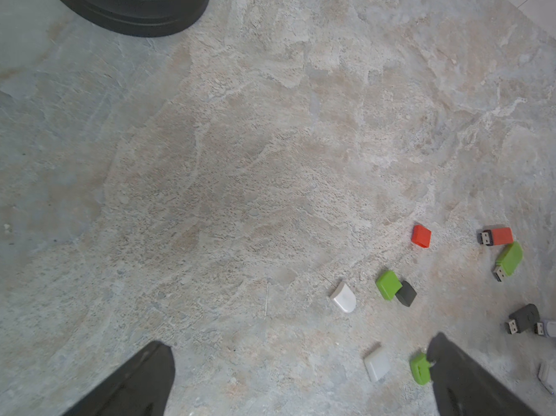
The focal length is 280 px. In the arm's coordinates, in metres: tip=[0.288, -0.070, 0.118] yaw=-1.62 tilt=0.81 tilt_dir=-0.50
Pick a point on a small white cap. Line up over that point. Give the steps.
Small white cap: pixel (342, 295)
Spot straight below the gripper: (238, 309)
Offset right in the image ≈ 0.079 m
Offset up in the image ≈ 0.005 m
Image right, in the arm's axes = (cos(yaw), sin(yaw)) = (cos(-1.62), sin(-1.62)) = (-0.049, -0.999)
Image up, in the arm's axes = (-sin(yaw), cos(yaw)) = (0.999, -0.049)
Move = offset right × image right + offset up × image up = 0.079 × (-0.049, -0.999) + 0.005 × (0.999, -0.049) = (0.001, -0.079) m
Goal = tip + move = (0.288, -0.070) + (0.001, -0.079) = (0.289, -0.149) m
Distance to move = √(0.001² + (-0.079)²) = 0.079 m
Lined up to begin with (within 0.02 m)? 0.079 ≥ 0.02, so no
